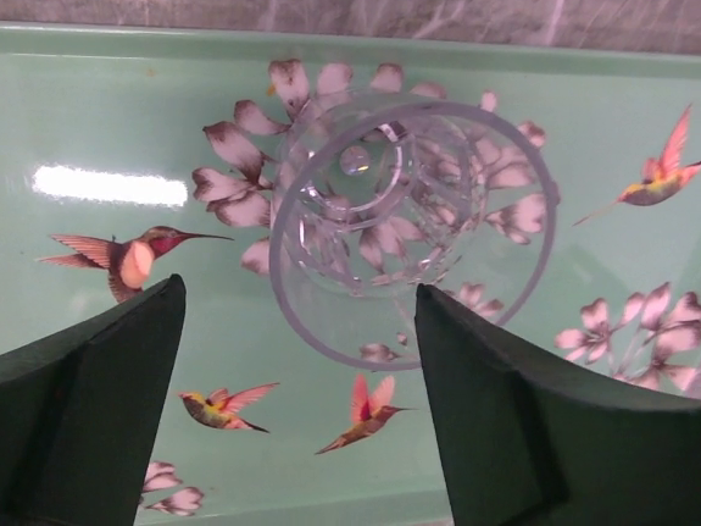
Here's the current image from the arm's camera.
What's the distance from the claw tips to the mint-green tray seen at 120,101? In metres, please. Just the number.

0.108

